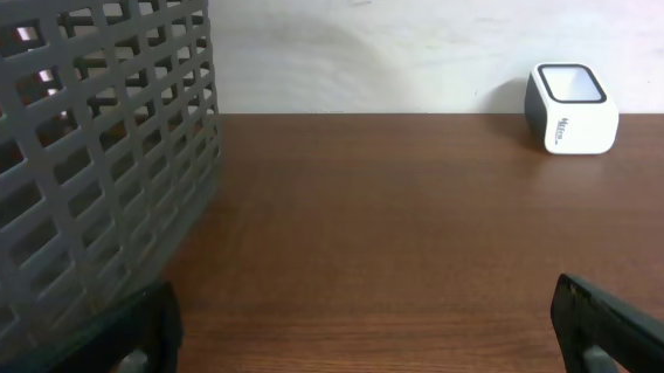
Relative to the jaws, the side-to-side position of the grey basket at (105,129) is 0.159 metres left.
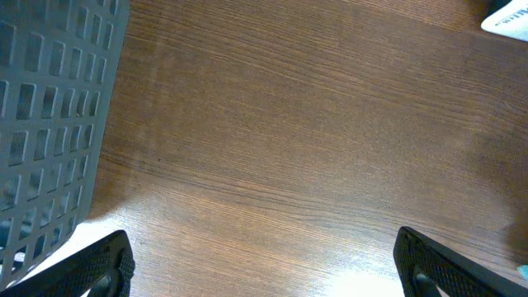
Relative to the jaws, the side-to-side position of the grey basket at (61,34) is 0.170 metres left.
